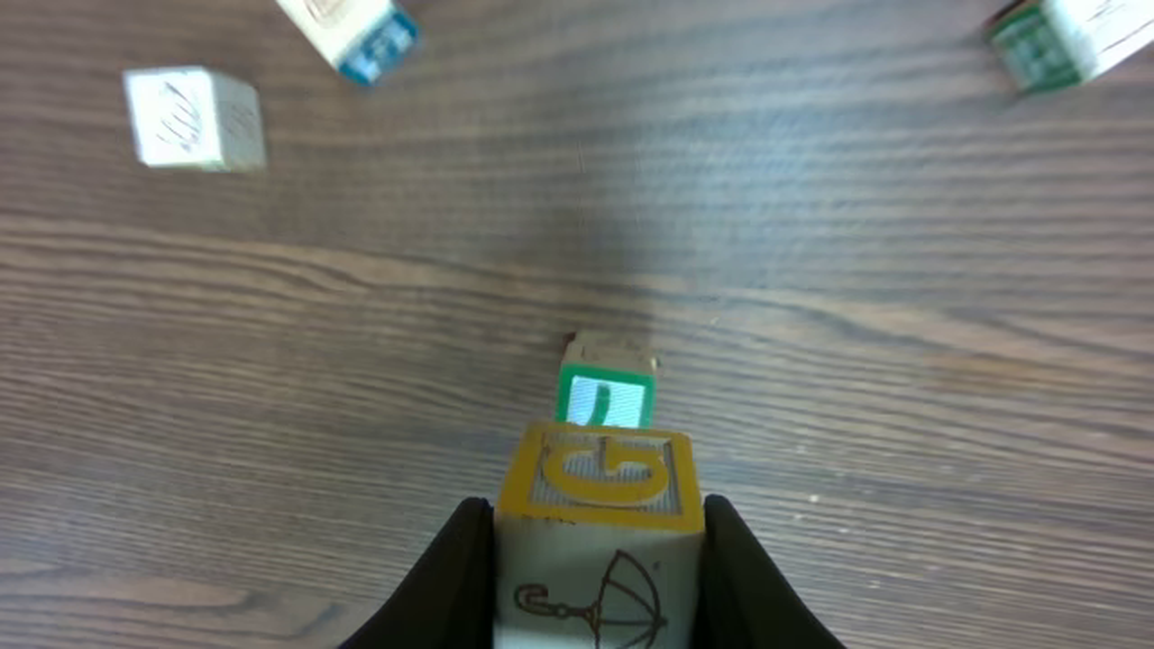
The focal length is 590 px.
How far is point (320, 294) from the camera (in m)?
0.239
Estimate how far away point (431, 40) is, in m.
0.219
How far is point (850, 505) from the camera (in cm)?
24.2
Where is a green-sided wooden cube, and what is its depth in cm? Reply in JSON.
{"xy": [606, 386], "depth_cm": 17.6}
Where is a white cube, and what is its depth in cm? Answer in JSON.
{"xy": [193, 109], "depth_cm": 20.0}
